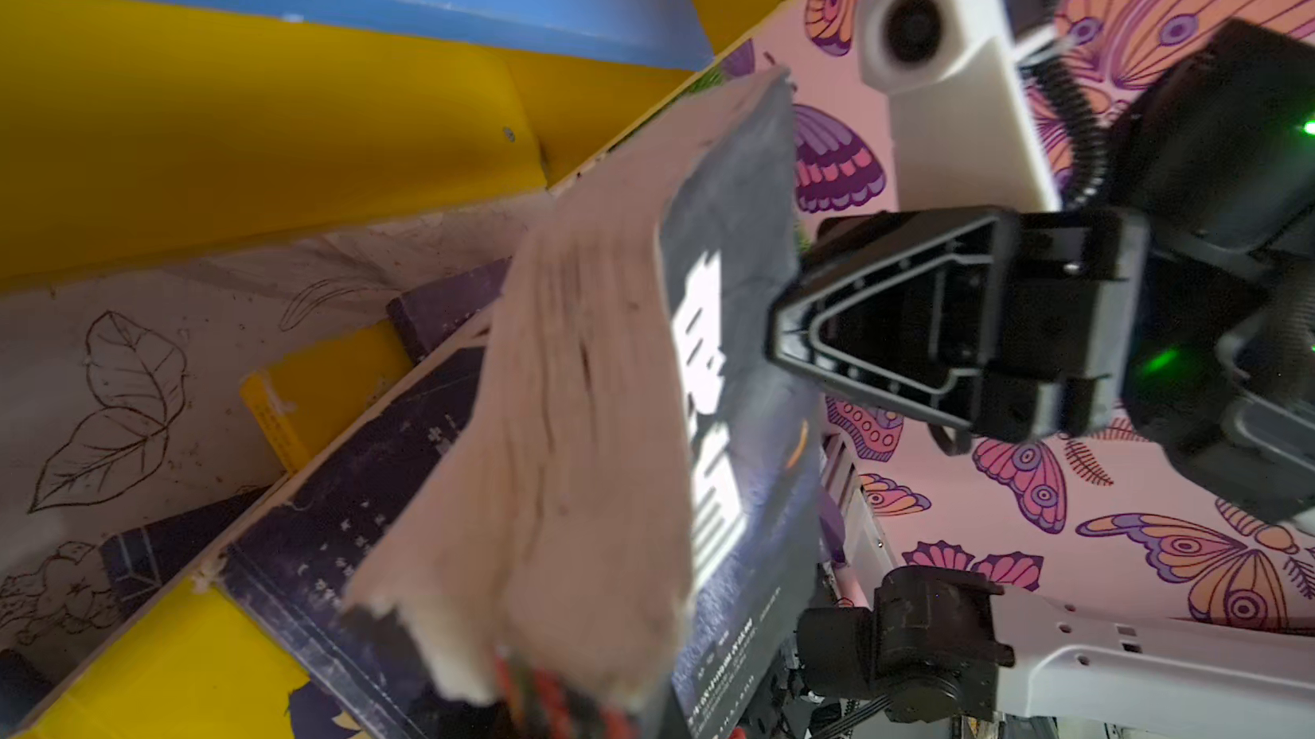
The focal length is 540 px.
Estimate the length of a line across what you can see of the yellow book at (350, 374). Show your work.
Real span ≈ 6.3 cm
Endpoints: (263, 429), (401, 343)
Span in pixels = √((401 − 263)² + (429 − 343)²) = 163 px
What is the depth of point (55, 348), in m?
0.179
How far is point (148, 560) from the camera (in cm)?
16.1
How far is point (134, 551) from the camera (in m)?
0.159
